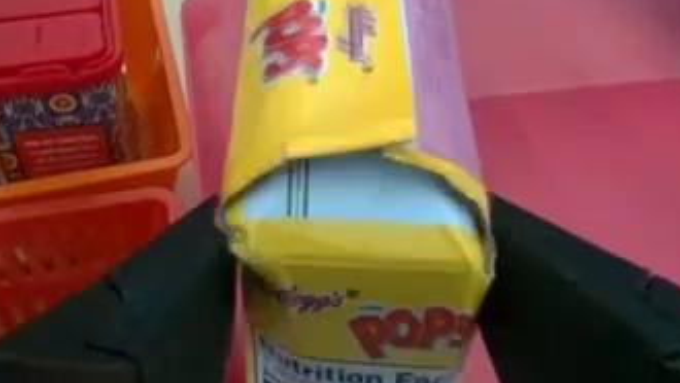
Question: Project the fingertip-to-red-lidded jar vector onto the approach axis: how long is it?
[A] 187 millimeters [B] 91 millimeters [C] 787 millimeters [D] 384 millimeters
Answer: B

Question: Give me the range from the camera to the yellow cereal box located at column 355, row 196.
[A] 83 millimeters [B] 44 millimeters
Answer: A

Question: Is the red-lidded jar right of the gripper or left of it?
[A] right [B] left
Answer: B

